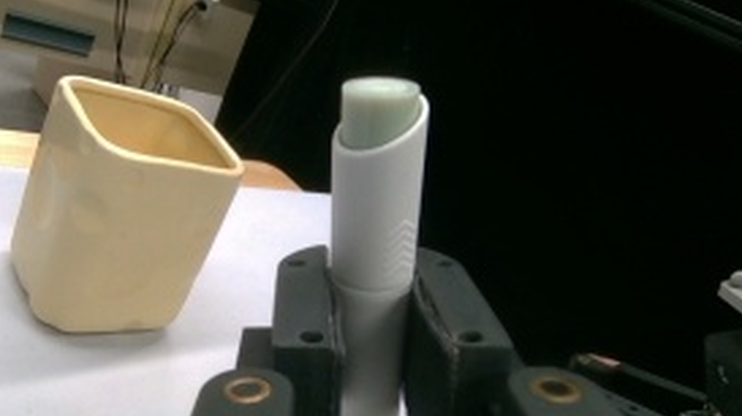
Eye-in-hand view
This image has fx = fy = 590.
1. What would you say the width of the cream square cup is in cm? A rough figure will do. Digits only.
10
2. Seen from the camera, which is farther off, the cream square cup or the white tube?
cream square cup
